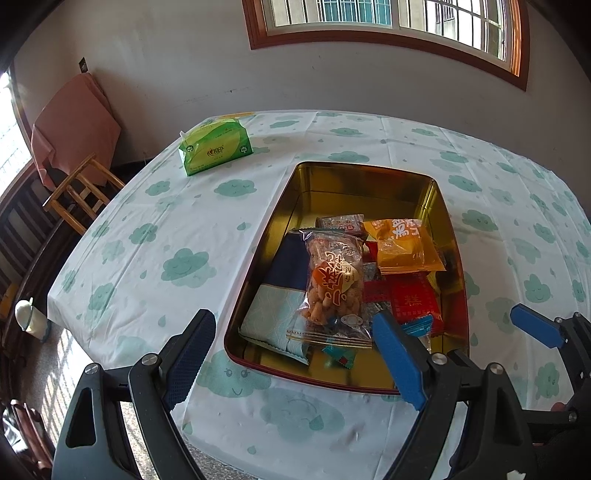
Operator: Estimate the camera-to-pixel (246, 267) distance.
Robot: 241 mm
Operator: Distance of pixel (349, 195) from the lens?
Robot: 286 mm
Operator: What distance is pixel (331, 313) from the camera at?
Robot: 146 mm
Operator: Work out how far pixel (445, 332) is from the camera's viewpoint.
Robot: 160 mm
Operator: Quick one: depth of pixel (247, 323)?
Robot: 165 mm
